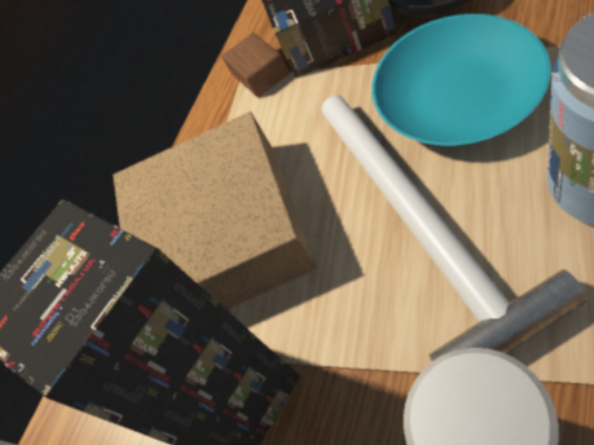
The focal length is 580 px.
The box seen at (219,211) is how far from the camera? Use a full sentence.
Answer:
The box seen at (219,211) has a depth from the camera of 472mm.
The box seen at (219,211) and the can seen at (483,431): distance? Use a full sentence.
Answer:
The distance separating the box seen at (219,211) and the can seen at (483,431) is roughly 270mm.
Pixel (438,53) is how far from pixel (163,355)? Use a full sentence.
Answer:
The direct distance between pixel (163,355) and pixel (438,53) works out to 391mm.
If you measured straight from pixel (460,198) to pixel (302,199) with a ruler, what would you get? Tell me briefly.
Answer:
Straight-line distance, pixel (460,198) to pixel (302,199): 139mm.
Please estimate how far pixel (44,383) lies from pixel (577,304). Use a full sentence.
Answer:
Pixel (44,383) and pixel (577,304) sit about 320mm from each other.
